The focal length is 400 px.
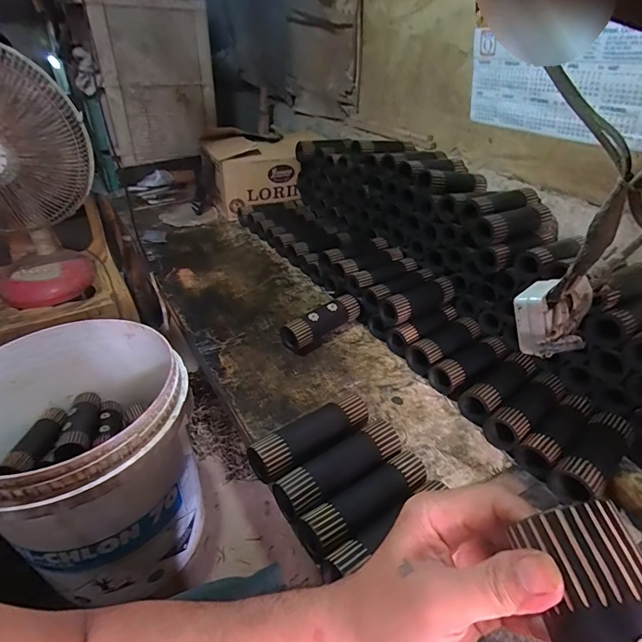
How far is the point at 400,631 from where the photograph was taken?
0.198m

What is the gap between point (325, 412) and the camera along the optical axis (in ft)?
1.928

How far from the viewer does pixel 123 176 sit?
55.67 inches

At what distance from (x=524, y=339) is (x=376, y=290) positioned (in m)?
0.513

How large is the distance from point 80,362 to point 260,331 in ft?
1.364

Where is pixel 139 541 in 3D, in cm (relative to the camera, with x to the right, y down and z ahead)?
(-33.8, 41.1, 75.1)

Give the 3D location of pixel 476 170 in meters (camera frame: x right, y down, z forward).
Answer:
(0.375, -0.364, 0.973)

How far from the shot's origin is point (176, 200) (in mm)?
1345

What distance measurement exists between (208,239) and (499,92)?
31.30 inches

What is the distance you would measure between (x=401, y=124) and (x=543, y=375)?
89.2 cm

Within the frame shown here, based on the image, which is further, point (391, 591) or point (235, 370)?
point (235, 370)

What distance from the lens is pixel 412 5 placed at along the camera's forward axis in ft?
3.241

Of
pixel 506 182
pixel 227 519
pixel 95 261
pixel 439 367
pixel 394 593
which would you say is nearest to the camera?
pixel 394 593

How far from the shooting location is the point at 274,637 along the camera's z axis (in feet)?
0.785

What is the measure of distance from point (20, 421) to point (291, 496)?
71.0cm

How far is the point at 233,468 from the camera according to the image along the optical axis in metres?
1.131

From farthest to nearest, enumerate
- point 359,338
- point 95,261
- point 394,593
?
point 95,261 → point 359,338 → point 394,593

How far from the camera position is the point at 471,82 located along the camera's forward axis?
0.925 m

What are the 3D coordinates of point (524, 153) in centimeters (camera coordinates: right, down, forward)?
(44.2, -36.3, 87.3)

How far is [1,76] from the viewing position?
0.725 metres

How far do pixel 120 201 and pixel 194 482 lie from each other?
0.987m

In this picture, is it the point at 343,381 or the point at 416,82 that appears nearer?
the point at 343,381

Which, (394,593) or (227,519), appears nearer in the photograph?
(394,593)
